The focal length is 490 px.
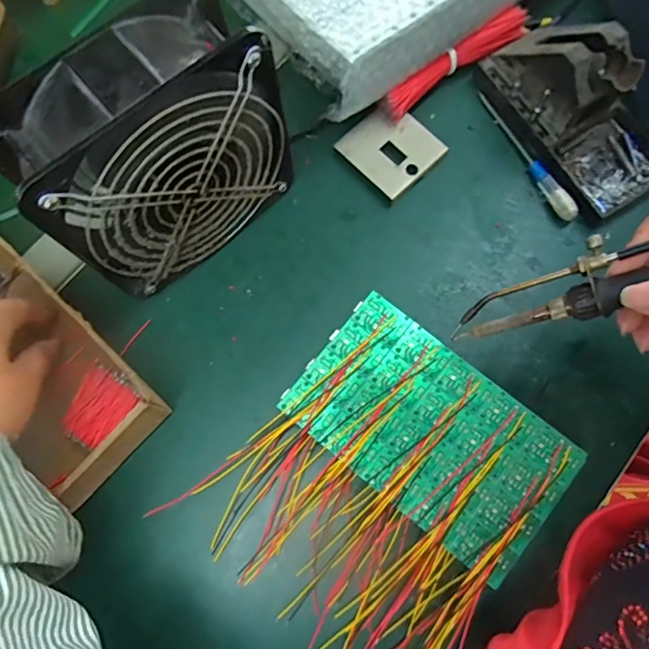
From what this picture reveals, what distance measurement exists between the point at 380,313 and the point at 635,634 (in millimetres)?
215

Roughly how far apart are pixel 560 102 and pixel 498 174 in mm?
63

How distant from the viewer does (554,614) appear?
229mm

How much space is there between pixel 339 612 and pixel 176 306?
23.8cm

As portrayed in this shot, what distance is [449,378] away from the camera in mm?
317

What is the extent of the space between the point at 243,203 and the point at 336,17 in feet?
0.476

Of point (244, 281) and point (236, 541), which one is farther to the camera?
point (244, 281)

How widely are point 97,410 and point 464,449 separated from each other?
0.245 metres

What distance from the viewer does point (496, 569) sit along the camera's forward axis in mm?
285

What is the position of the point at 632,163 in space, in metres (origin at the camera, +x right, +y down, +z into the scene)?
(0.240, -0.125, 0.376)

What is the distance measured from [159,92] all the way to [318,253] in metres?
0.164

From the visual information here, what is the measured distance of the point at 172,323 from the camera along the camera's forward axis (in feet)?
1.186

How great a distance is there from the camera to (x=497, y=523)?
291 mm

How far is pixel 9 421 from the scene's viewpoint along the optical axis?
0.268 m

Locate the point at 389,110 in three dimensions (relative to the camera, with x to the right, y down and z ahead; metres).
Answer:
(0.050, -0.164, 0.379)

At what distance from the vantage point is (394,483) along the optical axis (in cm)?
30.1

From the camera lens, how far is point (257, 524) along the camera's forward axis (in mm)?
325

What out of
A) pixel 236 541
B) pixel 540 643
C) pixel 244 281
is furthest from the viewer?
pixel 244 281

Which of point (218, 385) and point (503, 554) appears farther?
point (218, 385)

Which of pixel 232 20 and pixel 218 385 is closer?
pixel 218 385

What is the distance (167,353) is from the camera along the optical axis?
356 mm

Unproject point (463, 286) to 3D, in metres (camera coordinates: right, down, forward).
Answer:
(0.105, -0.028, 0.362)

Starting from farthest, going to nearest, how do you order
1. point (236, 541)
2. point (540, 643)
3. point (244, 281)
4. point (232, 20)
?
point (232, 20) → point (244, 281) → point (236, 541) → point (540, 643)
